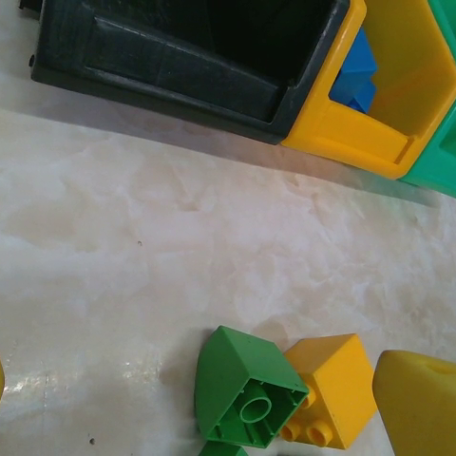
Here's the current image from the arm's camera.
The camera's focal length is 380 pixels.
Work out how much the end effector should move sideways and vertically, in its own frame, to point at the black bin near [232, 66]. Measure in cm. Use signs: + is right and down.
[1.8, -6.6]

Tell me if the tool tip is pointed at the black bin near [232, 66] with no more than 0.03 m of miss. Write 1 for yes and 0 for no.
0

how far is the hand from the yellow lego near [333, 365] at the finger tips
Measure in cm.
8.9

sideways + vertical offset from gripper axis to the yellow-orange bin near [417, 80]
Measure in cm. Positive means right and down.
[15.1, -5.4]

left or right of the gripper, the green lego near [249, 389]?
right

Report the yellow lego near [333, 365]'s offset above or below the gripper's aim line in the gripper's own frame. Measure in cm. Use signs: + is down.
4.6

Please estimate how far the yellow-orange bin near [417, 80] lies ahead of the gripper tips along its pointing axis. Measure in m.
0.194

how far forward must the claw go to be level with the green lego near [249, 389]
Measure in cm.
3.0

